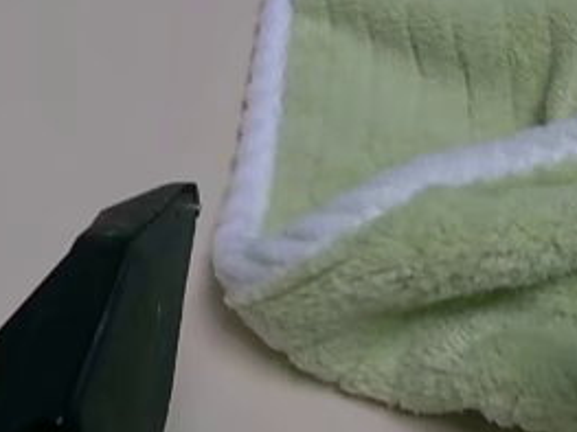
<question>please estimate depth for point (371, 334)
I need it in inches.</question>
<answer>Close to 7.3 inches.</answer>
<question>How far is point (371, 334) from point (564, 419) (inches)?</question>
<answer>It's about 1.7 inches.</answer>
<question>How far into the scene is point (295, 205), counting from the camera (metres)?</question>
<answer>Its depth is about 0.211 metres.</answer>
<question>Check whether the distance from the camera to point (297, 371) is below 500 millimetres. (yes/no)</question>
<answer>Yes.</answer>
